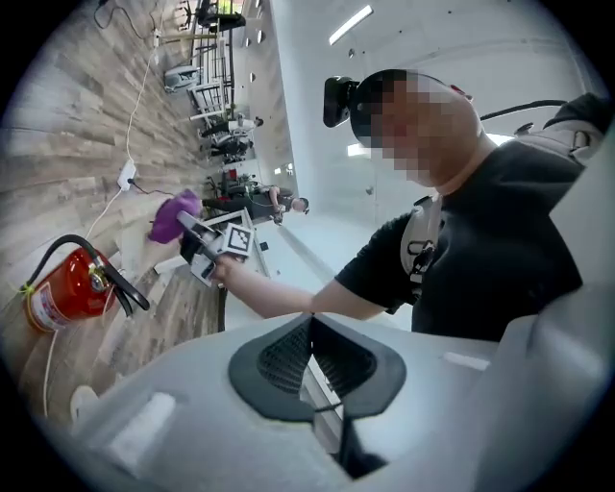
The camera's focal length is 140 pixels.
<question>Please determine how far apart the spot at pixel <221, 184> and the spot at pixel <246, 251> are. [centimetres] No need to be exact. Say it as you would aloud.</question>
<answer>Three hundred sixty-nine centimetres</answer>
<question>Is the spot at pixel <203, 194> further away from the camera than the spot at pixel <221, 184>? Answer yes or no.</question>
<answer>No</answer>
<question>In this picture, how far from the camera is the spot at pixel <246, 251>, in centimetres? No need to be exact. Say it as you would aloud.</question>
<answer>Thirty-two centimetres</answer>
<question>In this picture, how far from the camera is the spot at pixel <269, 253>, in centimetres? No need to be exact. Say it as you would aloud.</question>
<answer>Two hundred fifty-one centimetres</answer>
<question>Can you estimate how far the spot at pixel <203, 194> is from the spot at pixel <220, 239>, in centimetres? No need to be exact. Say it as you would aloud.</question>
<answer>Two hundred eighty-seven centimetres</answer>
